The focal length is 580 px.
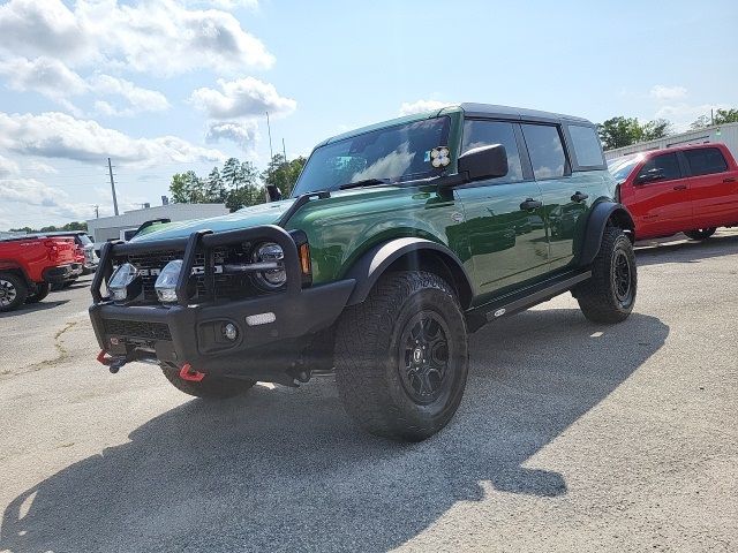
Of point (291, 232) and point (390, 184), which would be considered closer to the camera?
point (291, 232)

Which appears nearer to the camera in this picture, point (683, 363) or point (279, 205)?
point (279, 205)

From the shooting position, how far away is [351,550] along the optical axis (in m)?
2.17

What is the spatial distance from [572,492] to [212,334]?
5.61ft

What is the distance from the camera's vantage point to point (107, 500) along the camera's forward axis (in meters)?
2.81

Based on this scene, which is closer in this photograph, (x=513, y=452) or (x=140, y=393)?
(x=513, y=452)

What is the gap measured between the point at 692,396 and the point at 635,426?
0.60m

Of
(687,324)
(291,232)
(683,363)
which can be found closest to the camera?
(291,232)

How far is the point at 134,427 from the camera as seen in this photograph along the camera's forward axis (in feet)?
12.5

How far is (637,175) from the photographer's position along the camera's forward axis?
9.94 m

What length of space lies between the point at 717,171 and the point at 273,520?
416 inches

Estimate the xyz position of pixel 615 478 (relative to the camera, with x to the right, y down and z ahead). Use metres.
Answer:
(1.06, 0.87, 2.51)

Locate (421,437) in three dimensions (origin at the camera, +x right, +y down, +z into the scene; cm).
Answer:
(27, 83, 302)

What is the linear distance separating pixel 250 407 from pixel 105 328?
1.20 metres

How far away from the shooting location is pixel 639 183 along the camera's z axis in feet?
32.4

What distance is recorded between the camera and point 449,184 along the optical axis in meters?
3.49

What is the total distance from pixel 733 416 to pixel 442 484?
1.67m

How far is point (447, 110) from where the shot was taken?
3912 mm

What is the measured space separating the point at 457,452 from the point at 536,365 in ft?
5.27

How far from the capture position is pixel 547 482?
99.5 inches

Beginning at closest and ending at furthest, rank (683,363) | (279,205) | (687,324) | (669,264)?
(279,205), (683,363), (687,324), (669,264)

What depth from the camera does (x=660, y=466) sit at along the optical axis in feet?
8.48

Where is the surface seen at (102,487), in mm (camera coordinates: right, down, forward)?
(-1354, 1073, 2959)
